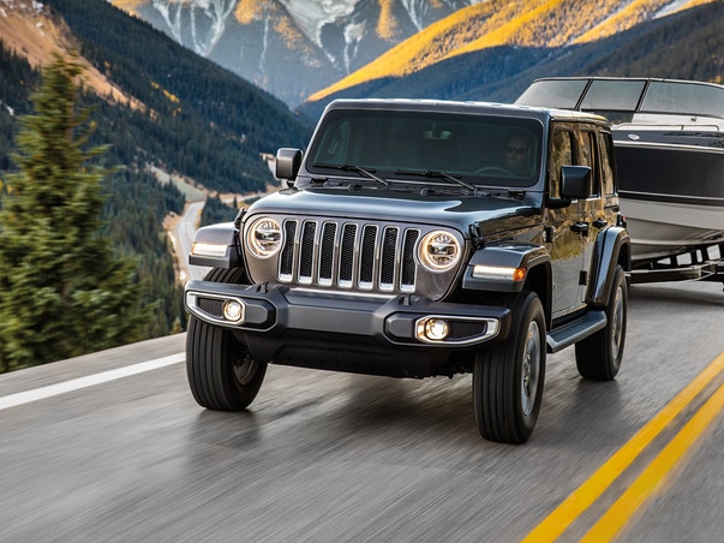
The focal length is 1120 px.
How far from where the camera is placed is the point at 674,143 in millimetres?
11981

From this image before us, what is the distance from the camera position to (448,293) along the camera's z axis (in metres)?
5.94

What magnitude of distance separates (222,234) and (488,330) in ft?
5.48

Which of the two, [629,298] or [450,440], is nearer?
[450,440]

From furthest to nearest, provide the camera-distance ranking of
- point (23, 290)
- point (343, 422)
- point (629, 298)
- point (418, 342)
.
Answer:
1. point (629, 298)
2. point (23, 290)
3. point (343, 422)
4. point (418, 342)

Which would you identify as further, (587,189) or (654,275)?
(654,275)

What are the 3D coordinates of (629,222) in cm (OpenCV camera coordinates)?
(286, -52, 1189)

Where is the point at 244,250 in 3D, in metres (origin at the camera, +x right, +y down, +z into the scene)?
(-0.66, -0.12, 6.32)

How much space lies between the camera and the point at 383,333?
18.9ft

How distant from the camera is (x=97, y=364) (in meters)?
8.32

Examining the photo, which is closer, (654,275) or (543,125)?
(543,125)

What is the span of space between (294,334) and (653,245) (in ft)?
23.1

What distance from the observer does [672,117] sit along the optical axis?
1270 cm

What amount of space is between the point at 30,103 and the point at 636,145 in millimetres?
6536

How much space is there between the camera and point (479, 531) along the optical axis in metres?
4.81

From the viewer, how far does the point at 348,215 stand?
239 inches

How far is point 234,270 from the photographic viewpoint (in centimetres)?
640

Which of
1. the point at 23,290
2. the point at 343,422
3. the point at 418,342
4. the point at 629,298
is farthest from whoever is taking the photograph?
the point at 629,298

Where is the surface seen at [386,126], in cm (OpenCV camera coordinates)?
(16, -96, 742)

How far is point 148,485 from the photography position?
5360 millimetres

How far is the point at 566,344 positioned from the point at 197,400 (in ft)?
7.35

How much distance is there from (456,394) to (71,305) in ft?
17.7

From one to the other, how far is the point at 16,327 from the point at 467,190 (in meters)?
6.13
